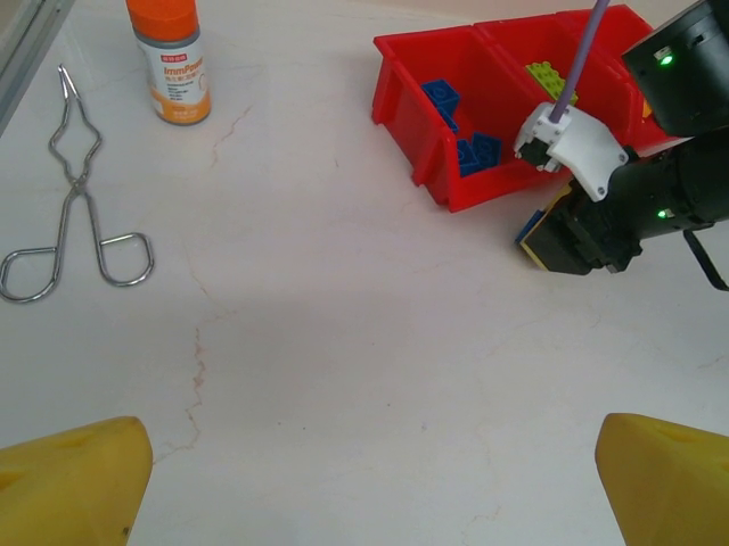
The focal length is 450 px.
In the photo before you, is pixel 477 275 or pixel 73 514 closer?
pixel 73 514

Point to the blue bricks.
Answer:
(461, 142)

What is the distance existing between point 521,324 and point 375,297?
0.420ft

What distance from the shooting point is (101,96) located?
16.99 inches

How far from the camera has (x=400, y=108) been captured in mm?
440

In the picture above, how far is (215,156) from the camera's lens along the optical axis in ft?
1.372

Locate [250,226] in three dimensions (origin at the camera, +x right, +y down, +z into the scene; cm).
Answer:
(-9.9, -3.9, 38.6)

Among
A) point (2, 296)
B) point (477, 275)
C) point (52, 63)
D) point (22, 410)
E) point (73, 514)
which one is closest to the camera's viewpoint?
point (73, 514)

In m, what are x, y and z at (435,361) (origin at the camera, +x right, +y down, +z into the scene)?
(0.056, 0.070, 0.353)

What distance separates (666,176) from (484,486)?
0.242m

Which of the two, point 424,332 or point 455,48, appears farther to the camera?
point 455,48

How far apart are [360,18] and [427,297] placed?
40.1 cm

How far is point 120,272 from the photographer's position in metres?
0.345

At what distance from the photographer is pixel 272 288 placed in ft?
1.182

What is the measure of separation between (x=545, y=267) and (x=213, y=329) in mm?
281

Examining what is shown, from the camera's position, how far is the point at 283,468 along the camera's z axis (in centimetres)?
29.6

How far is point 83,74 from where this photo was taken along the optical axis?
0.442 metres

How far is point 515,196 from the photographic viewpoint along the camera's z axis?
0.458m
